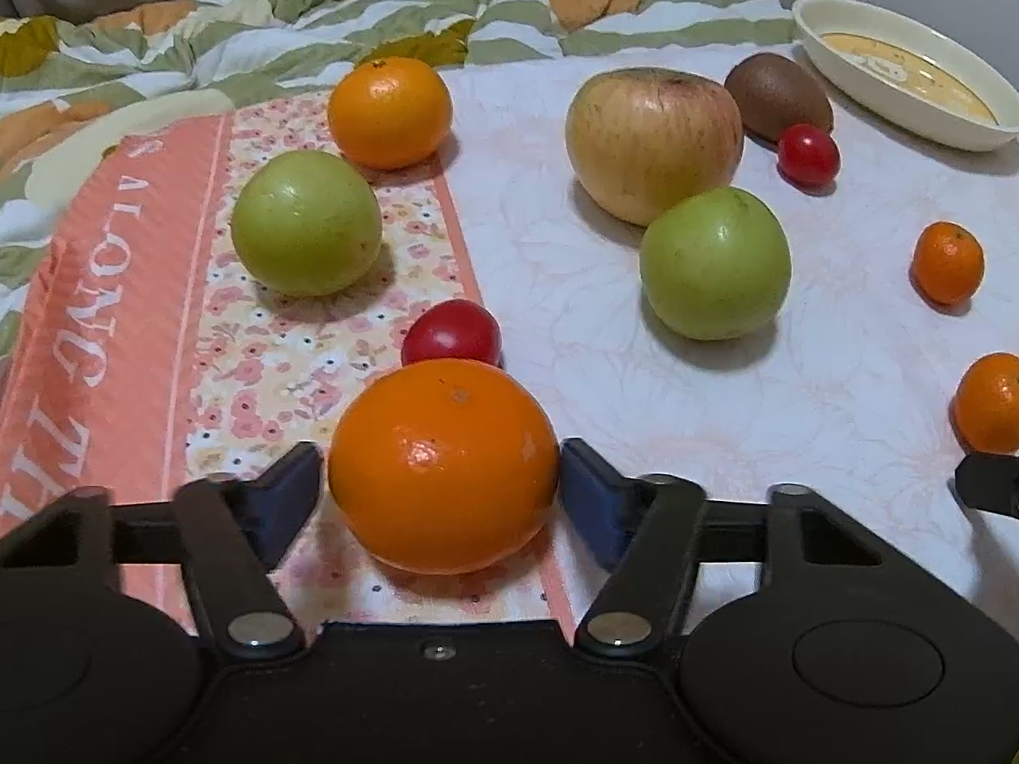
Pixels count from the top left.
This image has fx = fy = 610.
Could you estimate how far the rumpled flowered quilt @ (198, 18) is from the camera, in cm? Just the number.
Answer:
89.0
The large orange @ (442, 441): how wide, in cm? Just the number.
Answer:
5.5
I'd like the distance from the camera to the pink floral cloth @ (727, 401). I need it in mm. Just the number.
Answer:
184
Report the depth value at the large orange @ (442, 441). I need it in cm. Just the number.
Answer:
13.4
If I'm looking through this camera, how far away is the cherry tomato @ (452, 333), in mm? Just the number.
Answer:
186
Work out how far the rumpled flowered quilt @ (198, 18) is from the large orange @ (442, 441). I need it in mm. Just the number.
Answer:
1015
